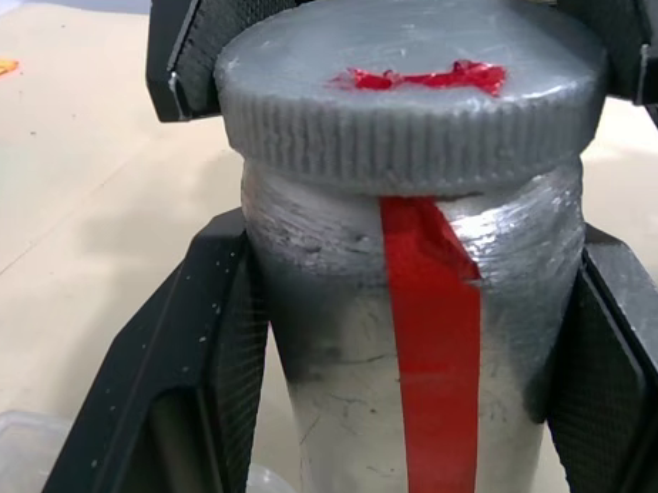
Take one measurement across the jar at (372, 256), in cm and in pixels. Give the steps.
Physical span ≈ 4.1 cm
Edges: (257, 256), (578, 256)
Span in the image = 578 − 257 = 321 px
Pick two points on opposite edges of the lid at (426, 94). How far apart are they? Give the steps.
Physical span ≈ 4.4 cm
Edges: (218, 94), (604, 94)
Span in the image = 604 − 218 = 386 px
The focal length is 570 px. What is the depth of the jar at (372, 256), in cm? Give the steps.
Depth = focal length × physical span / span in the image = 570 × 4.1 / 321 = 7.3 cm
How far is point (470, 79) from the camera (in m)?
0.06
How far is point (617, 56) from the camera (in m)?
0.07
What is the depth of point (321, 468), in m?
0.09
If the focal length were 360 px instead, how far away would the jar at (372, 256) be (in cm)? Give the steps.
Depth = focal length × physical span / span in the image = 360 × 4.1 / 321 = 4.6 cm
